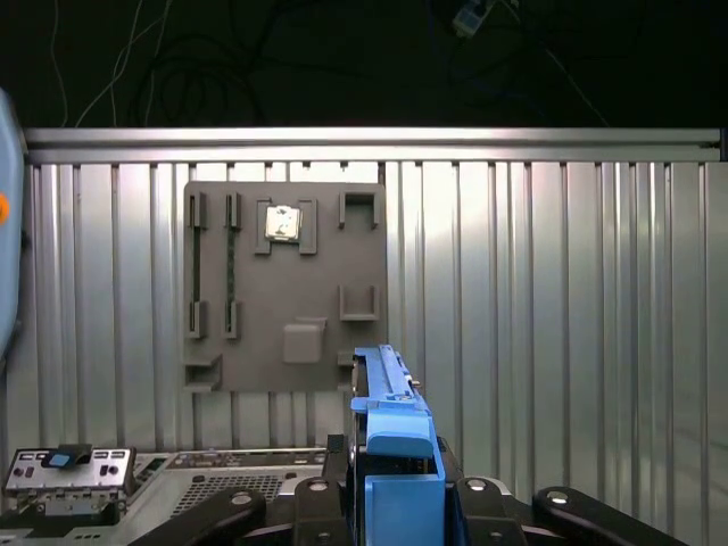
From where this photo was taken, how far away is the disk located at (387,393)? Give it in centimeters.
Its depth is about 15.3cm.

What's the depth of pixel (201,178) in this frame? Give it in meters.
I'd estimate 0.466m.

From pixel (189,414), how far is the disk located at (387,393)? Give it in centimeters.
Estimated: 38.2cm.

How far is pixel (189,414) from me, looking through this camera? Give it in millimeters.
468mm.

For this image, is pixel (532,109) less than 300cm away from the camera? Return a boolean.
true

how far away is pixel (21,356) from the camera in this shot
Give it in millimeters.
It's about 458mm away.

